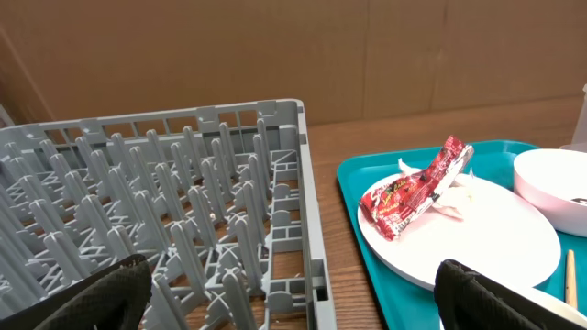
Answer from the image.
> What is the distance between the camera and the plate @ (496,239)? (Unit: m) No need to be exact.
0.30 metres
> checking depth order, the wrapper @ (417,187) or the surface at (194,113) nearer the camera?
the wrapper @ (417,187)
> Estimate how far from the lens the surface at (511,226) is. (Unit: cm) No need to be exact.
31 centimetres
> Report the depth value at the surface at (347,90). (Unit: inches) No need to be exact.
23 inches
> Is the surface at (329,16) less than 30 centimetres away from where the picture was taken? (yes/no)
no
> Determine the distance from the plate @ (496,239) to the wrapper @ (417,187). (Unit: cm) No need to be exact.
9 centimetres
